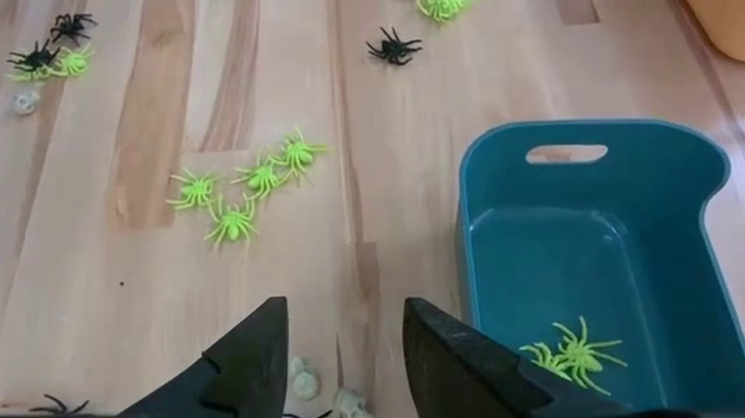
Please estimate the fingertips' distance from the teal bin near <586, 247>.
165 millimeters

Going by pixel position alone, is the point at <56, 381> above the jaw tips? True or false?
False

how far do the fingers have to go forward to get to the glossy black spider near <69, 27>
261 millimeters

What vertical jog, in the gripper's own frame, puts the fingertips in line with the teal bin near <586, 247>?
Down 22 millimeters

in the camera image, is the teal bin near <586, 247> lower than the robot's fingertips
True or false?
False

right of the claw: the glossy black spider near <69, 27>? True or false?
False

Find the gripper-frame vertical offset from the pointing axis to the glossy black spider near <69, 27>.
Up 90 millimeters

